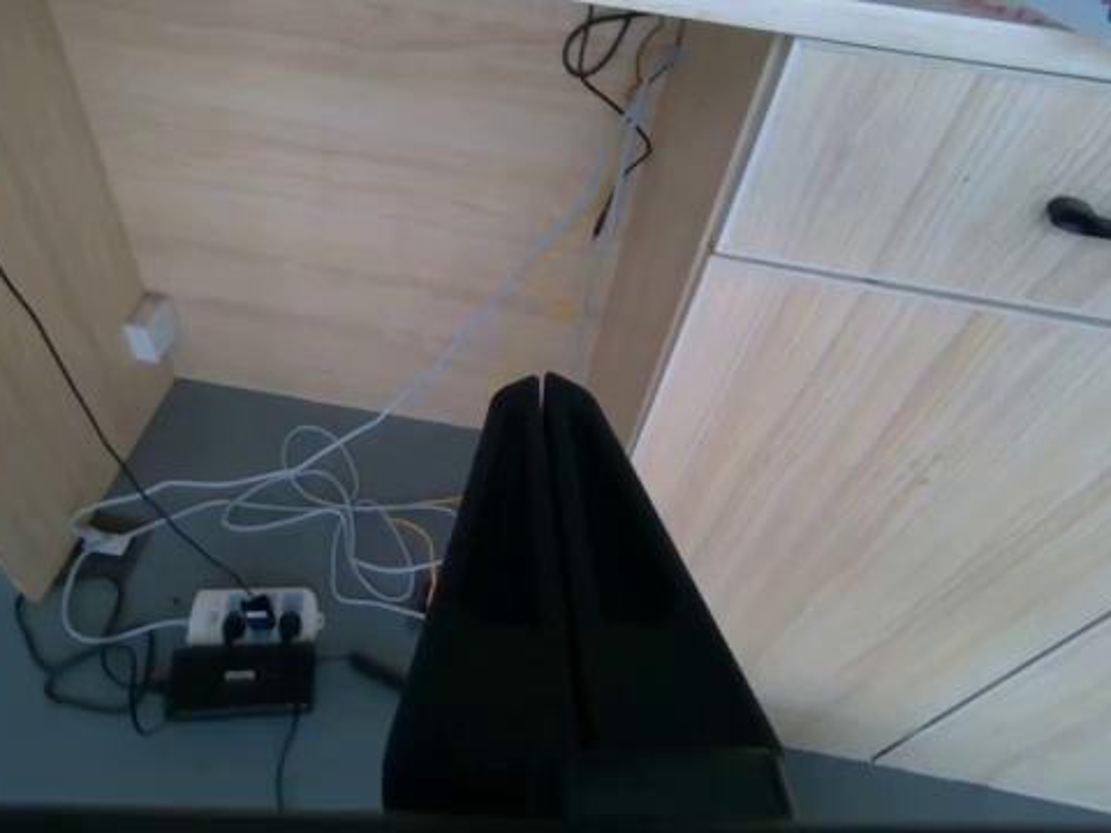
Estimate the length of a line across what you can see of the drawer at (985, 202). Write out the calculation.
Real size ≈ 12.7 cm
Endpoints: (972, 296), (1004, 71)
Size in the image = sqrt((1004 - 972)^2 + (296 - 71)^2) = 227 px
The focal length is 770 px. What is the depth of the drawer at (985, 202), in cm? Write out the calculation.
Depth = focal length * real size / size in the image = 770 * 12.7 / 227 = 43.1 cm
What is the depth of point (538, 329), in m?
1.155
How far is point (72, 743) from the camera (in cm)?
99.7
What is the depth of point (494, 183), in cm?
97.4
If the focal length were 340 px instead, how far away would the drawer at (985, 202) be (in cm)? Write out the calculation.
Depth = focal length * real size / size in the image = 340 * 12.7 / 227 = 19.0 cm
